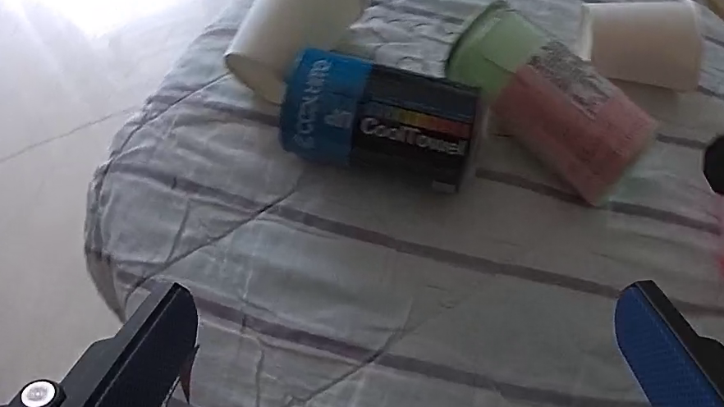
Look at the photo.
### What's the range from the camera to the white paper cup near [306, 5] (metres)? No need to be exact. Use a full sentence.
The estimated depth of the white paper cup near [306, 5] from the camera is 0.31 metres.

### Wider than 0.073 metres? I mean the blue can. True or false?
False.

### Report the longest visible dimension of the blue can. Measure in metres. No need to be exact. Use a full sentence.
At full length, the blue can measures close to 0.11 metres.

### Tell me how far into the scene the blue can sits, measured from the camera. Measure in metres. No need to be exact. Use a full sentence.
The distance from the camera to the blue can comes out to 0.27 metres.

